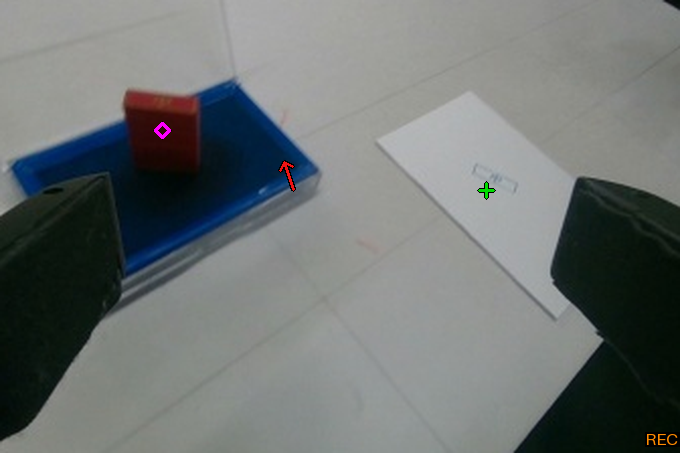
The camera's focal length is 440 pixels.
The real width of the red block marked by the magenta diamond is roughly 3.4 cm.
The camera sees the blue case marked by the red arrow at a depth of 24.5 cm.
